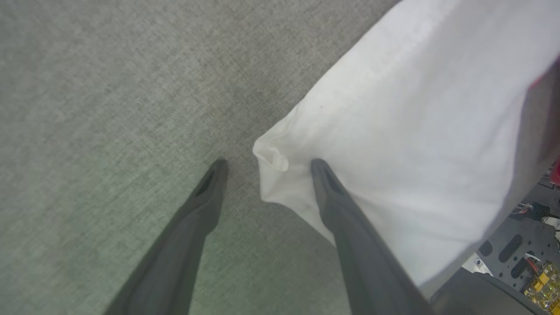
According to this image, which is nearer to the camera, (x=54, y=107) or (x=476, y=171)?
(x=54, y=107)

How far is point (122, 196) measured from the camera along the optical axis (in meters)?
0.089

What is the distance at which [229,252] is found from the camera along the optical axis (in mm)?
99

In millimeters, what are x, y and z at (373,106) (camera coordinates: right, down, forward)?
(45, -21, 101)

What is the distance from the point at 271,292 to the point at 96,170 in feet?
0.320

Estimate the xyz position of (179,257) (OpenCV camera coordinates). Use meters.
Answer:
(-0.028, 0.031, 0.060)

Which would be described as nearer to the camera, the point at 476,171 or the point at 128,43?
the point at 128,43

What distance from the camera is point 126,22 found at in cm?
8.6

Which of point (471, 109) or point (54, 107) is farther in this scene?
point (471, 109)

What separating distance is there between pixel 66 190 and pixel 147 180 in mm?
34

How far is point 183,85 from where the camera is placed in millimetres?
89

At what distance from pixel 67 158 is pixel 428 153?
0.163 meters

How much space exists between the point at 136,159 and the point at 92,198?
2.5 cm

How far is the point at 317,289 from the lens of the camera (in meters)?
0.110

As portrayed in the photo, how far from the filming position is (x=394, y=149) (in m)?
0.103

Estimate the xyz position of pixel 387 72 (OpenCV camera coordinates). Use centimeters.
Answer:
(5.2, -3.6, 10.0)

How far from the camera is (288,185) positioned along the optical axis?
0.325ft

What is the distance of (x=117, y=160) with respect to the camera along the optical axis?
0.088 metres

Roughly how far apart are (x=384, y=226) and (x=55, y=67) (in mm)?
162

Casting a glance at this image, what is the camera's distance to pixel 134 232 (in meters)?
0.091

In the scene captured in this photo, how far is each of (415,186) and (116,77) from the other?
0.473 feet
